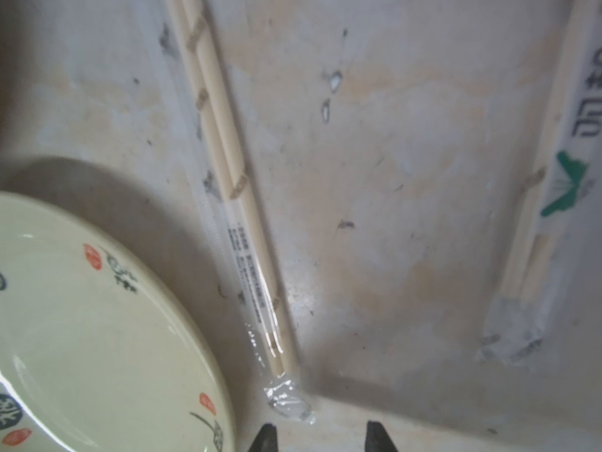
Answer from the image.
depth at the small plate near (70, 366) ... 12.6 centimetres
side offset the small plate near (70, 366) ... left: 11.3 centimetres
